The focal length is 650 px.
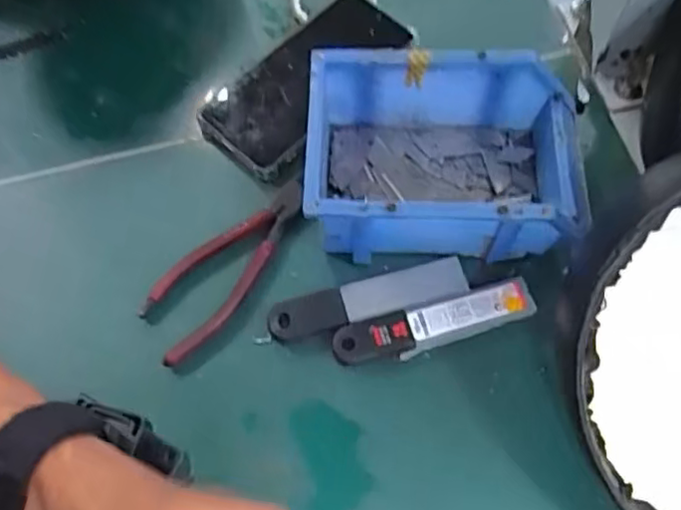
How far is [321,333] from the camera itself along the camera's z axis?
1.349 ft

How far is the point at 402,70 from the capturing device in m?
0.427

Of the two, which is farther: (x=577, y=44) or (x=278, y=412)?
(x=577, y=44)

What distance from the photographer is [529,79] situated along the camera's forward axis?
425mm

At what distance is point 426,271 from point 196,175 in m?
0.179

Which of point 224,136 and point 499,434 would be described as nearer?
point 499,434

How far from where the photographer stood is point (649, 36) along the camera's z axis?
1.513 ft

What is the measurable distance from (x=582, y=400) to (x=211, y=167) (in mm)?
292

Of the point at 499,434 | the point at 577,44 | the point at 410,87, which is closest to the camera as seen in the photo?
the point at 499,434

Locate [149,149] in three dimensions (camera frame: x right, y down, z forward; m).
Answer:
(-0.140, -0.077, 0.477)

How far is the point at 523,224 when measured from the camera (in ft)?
1.230

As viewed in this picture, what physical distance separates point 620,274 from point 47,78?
0.438 meters

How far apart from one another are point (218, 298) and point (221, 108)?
0.143 metres

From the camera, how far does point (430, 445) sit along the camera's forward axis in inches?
15.31

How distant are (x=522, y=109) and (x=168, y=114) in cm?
26.1

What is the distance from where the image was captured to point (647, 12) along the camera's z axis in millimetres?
440

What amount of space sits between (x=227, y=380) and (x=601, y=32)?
0.358 m

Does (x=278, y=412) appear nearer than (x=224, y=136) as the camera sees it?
Yes

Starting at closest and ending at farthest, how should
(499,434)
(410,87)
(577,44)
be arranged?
(499,434), (410,87), (577,44)

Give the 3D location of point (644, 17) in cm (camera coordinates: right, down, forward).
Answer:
(20.8, -16.3, 44.4)

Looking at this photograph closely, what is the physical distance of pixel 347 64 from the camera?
0.419 metres

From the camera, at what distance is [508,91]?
436 millimetres

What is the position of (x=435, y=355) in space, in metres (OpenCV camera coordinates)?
(0.060, 0.063, 0.408)
